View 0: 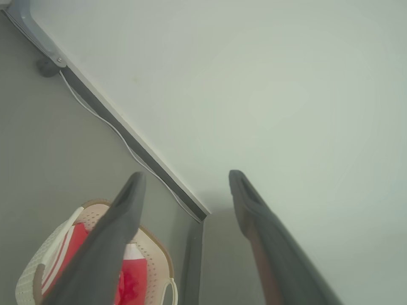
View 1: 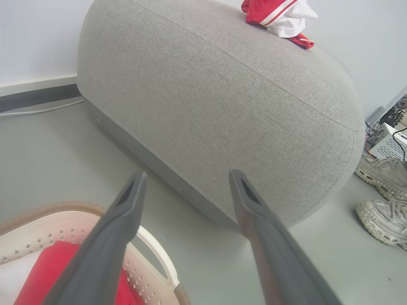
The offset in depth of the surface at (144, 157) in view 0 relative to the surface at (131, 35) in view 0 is 24.3cm.
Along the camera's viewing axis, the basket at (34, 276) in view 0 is 27.1cm out.
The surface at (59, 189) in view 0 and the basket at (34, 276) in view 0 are 29.5cm apart.
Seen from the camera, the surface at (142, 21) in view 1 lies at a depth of 34.2cm.
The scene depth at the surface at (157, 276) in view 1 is 22.6cm.
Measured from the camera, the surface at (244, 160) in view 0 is 84.8cm away.
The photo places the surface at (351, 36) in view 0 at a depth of 58.2cm.
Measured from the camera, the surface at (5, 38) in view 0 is 57.8cm away.
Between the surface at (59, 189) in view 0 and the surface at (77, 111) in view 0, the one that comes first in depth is the surface at (59, 189) in view 0.
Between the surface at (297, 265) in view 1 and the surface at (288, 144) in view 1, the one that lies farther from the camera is the surface at (288, 144) in view 1.
